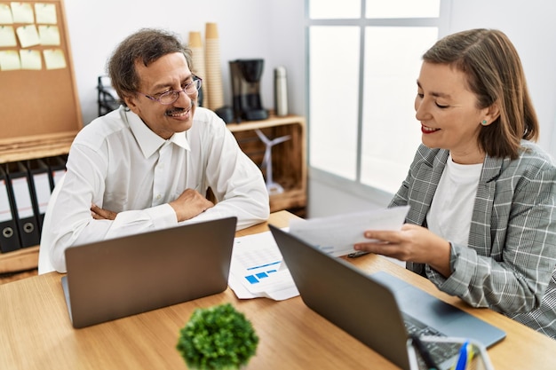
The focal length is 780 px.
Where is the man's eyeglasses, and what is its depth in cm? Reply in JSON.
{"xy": [176, 92], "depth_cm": 199.9}
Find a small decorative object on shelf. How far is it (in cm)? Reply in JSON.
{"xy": [268, 161], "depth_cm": 322.4}
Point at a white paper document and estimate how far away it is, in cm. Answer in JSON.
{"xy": [346, 228], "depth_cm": 150.4}
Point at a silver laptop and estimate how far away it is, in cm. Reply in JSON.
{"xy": [147, 271], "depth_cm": 160.4}
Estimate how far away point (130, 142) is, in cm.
202.8
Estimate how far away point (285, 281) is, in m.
1.735
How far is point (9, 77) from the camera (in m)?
2.622
